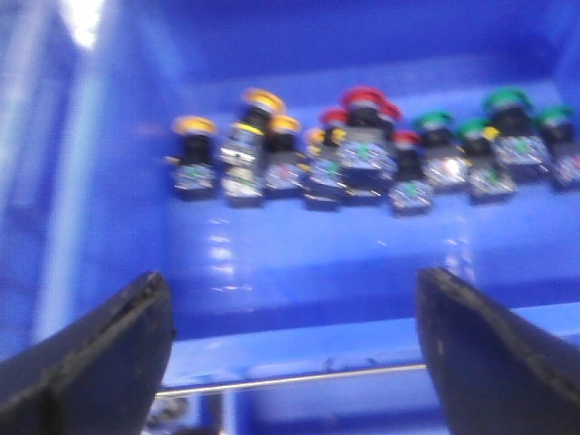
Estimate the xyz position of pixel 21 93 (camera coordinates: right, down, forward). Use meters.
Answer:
(-0.180, -0.070, 0.301)

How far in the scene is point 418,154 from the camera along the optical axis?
416mm

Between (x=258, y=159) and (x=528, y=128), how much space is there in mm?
233

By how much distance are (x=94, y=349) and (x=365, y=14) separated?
412 mm

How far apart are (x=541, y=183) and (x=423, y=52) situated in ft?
0.576

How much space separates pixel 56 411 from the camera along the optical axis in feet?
0.213

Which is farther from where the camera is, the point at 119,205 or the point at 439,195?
the point at 439,195

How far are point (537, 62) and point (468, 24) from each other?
0.296 feet

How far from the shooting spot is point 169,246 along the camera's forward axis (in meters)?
0.407

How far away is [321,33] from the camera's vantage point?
438mm

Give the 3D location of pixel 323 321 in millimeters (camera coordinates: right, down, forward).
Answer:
(29, 105, 384)

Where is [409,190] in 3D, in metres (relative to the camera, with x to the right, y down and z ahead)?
(0.106, -0.007, 0.400)

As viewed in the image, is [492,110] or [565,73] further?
[565,73]

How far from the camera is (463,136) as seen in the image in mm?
417

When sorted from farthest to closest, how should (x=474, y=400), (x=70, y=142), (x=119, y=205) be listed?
(x=119, y=205) > (x=70, y=142) > (x=474, y=400)

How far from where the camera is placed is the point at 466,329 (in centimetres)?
8.7

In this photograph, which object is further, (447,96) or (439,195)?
(447,96)

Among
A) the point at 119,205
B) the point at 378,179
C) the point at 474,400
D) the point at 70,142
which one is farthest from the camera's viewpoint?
the point at 378,179

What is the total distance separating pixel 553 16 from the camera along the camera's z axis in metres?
0.433

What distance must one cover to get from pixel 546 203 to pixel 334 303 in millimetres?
212

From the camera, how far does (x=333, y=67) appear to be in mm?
480

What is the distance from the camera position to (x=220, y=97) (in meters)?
0.480

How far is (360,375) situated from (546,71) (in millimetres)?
356
